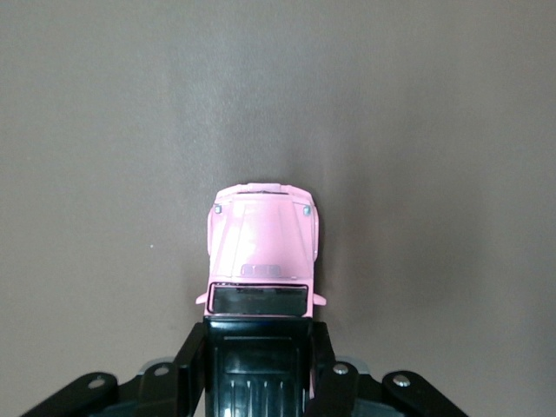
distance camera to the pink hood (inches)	5.4
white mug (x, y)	Not in view
